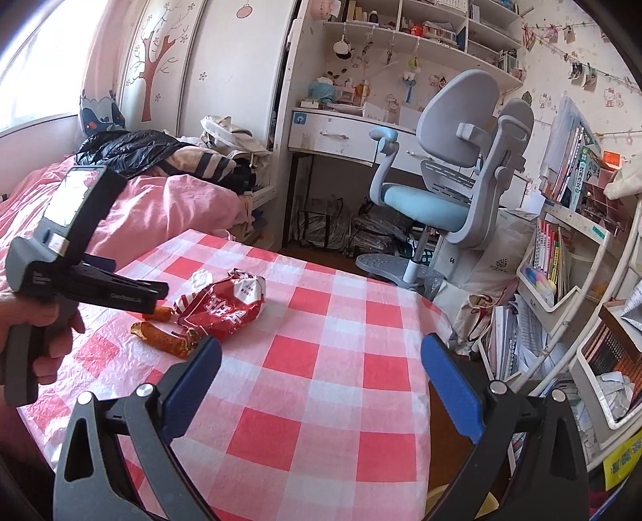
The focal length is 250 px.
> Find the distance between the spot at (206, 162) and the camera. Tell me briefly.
67.9 cm, roughly.
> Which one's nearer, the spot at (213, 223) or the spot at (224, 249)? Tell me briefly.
The spot at (224, 249), it seems.
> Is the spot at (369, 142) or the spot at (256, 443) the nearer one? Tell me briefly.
the spot at (256, 443)
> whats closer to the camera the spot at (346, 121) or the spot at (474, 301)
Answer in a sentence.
The spot at (474, 301) is the nearer one.
